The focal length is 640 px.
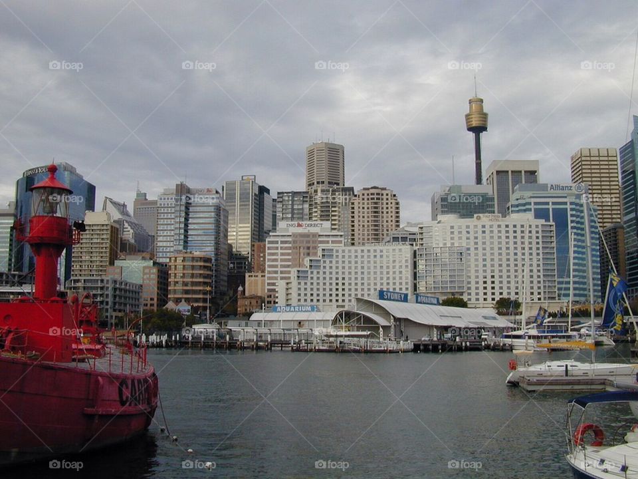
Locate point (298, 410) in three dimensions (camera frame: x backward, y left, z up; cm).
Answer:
(-4197, 132, -1117)

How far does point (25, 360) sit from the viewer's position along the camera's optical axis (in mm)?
21562

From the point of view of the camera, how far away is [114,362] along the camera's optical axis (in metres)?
32.0

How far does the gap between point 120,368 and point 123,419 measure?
9.40ft

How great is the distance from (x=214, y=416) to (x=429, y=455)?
1503 centimetres

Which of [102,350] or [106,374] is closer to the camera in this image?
[106,374]

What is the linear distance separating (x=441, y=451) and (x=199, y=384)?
32.7 m

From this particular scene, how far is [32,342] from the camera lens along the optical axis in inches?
949

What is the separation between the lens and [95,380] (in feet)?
80.9

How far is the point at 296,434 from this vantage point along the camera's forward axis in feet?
112

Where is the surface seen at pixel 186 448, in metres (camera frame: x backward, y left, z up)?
(-30.41, 6.27, -9.85)

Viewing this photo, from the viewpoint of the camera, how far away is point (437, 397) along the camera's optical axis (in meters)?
49.4

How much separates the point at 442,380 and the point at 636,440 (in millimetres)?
41161

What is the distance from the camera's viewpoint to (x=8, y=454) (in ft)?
72.7

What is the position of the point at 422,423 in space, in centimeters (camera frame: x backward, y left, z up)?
(-3794, -610, -1084)

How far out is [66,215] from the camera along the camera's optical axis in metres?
27.2

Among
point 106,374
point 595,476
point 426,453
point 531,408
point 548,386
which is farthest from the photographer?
point 548,386

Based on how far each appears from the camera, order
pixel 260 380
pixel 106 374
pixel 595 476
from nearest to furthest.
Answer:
1. pixel 595 476
2. pixel 106 374
3. pixel 260 380

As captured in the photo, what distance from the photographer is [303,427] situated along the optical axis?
36000 millimetres

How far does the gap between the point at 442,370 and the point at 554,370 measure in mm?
21964

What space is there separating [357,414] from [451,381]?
75.7 feet

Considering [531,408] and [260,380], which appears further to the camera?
[260,380]

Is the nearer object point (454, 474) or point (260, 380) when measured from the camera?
point (454, 474)
